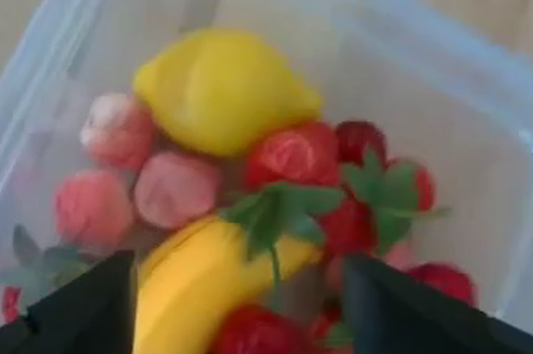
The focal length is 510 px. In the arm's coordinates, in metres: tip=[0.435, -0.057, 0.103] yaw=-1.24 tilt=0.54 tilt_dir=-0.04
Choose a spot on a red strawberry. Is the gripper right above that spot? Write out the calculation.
Red strawberry: pixel (258, 343)
Going straight down, the gripper lands at: (191, 270)
Error right in the picture ≈ 0.021 m
Error up in the picture ≈ -0.023 m
Picture right, in the arm's axes = (cos(yaw), sin(yaw)) = (cos(-1.24), sin(-1.24)) = (0.325, -0.946)
Picture up, in the arm's axes = (-sin(yaw), cos(yaw)) = (0.946, 0.325)
Move = error right · picture right + error up · picture up = 0.021 · (0.325, -0.946) + (-0.023) · (0.946, 0.325) = (-0.015, -0.027) m
Target = tip + move = (0.435, -0.057) + (-0.015, -0.027) = (0.420, -0.084) m
Length of the move = √((-0.015)² + (-0.027)²) = 0.031 m
Lined up (within 0.02 m)? 0.031 ≥ 0.02, so no
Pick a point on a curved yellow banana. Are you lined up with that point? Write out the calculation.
Curved yellow banana: pixel (201, 280)
Going straight down, the gripper lands at: (191, 270)
Error right in the picture ≈ 0.003 m
Error up in the picture ≈ -0.003 m
Picture right, in the arm's axes = (cos(yaw), sin(yaw)) = (cos(-1.24), sin(-1.24)) = (0.325, -0.946)
Picture up, in the arm's axes = (-sin(yaw), cos(yaw)) = (0.946, 0.325)
Move = error right · picture right + error up · picture up = 0.003 · (0.325, -0.946) + (-0.003) · (0.946, 0.325) = (-0.002, -0.004) m
Target = tip + move = (0.435, -0.057) + (-0.002, -0.004) = (0.433, -0.061) m
Length of the move = √((-0.002)² + (-0.004)²) = 0.004 m
Lined up (within 0.02 m)? 0.004 < 0.02, so yes
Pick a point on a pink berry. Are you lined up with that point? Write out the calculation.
Pink berry: pixel (92, 207)
Going straight down, the gripper lands at: (191, 270)
Error right in the picture ≈ -0.031 m
Error up in the picture ≈ 0.020 m
Picture right, in the arm's axes = (cos(yaw), sin(yaw)) = (cos(-1.24), sin(-1.24)) = (0.325, -0.946)
Picture up, in the arm's axes = (-sin(yaw), cos(yaw)) = (0.946, 0.325)
Move = error right · picture right + error up · picture up = -0.031 · (0.325, -0.946) + 0.020 · (0.946, 0.325) = (0.009, 0.036) m
Target = tip + move = (0.435, -0.057) + (0.009, 0.036) = (0.444, -0.021) m
Length of the move = √(0.009² + 0.036²) = 0.037 m
Lined up (within 0.02 m)? 0.037 ≥ 0.02, so no
